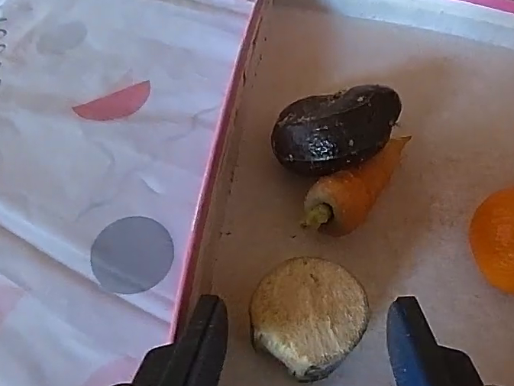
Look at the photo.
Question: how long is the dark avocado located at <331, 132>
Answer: 4.7 cm

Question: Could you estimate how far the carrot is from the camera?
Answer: 15.5 cm

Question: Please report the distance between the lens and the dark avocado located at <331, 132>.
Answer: 15.8 cm

